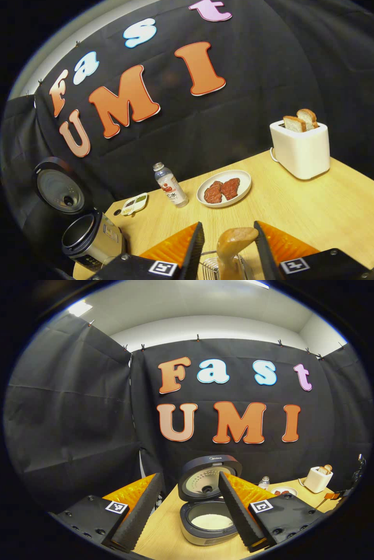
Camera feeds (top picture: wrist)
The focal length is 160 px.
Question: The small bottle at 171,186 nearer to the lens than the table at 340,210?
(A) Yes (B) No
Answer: B

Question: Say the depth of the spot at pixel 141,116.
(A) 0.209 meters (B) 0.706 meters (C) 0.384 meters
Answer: B

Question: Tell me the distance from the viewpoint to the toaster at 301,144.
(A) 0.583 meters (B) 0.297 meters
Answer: B

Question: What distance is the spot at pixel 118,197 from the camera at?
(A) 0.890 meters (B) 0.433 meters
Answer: A

